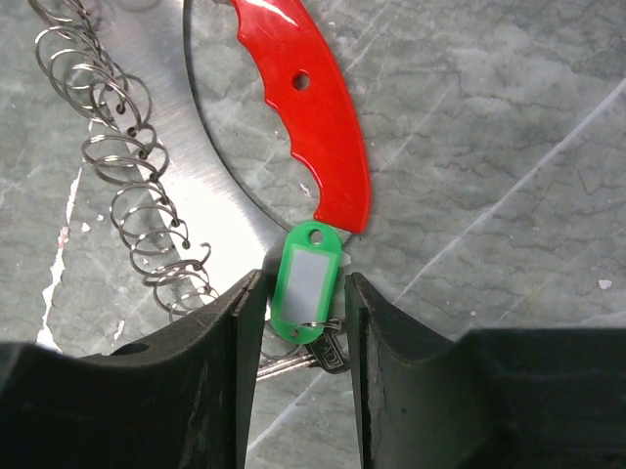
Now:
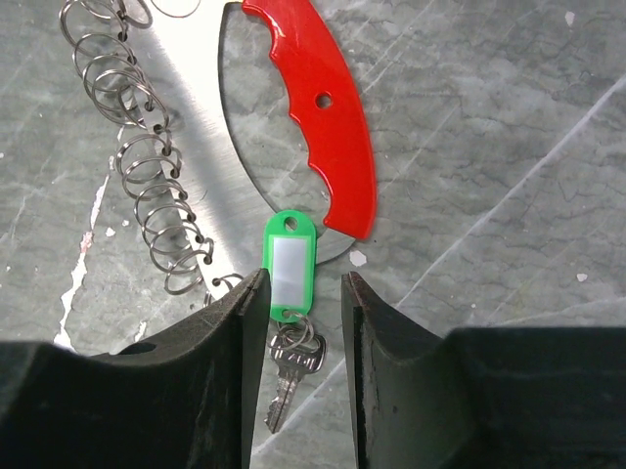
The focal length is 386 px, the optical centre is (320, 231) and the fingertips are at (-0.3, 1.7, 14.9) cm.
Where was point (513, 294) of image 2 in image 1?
[520, 302]
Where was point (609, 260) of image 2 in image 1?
out of view
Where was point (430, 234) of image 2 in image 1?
[423, 231]
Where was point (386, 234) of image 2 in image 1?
[373, 232]
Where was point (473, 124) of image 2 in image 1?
[474, 104]
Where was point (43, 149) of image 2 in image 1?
[18, 142]
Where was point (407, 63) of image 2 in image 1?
[396, 34]
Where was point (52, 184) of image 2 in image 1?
[28, 177]
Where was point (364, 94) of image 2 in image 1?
[346, 73]
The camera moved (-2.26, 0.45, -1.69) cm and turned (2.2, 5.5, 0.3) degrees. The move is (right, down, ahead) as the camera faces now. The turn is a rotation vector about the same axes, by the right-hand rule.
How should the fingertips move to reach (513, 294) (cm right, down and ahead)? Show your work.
In image 1: (520, 302)
Lens distortion: small
With the camera's turn undone = (520, 302) rotated by (-2.2, -5.5, -0.3) degrees = (477, 313)
Parallax in x = 477 - 513 = -36 px
Pixels from centre = 477 - 320 = 157 px
Depth = (focal length · move right - pixels from centre · move ahead) / parallax = (386 · (-2.26) - 157 · (-1.69)) / (-36) = (-872.36 - (-265.33)) / (-36) = -607.03 / (-36) = 16.9 cm
Right of the camera = (x - centre x) · depth / focal length = (513 - 320) · 16.9 / 386 = 8.4 cm
Down from the camera = (y - centre y) · depth / focal length = (294 - 231) · 16.9 / 386 = 2.8 cm
From the fingertips = (right, down, depth) - fingertips = (8.4, 2.8, 16.9) - (-0.3, 1.7, 14.9) = (8.7, 1.1, 2.0) cm
Between the fingers? no
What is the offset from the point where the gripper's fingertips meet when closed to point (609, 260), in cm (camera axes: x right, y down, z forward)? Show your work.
In image 1: out of view, so can't triangulate
Depth by eye ≈ 16.4 cm
Right of the camera ≈ 12.5 cm
Down from the camera ≈ 1.2 cm
From the fingertips = (right, down, depth) - fingertips = (12.5, 1.2, 16.4) - (-0.3, 1.7, 14.9) = (12.8, -0.5, 1.5) cm
Between the fingers? no
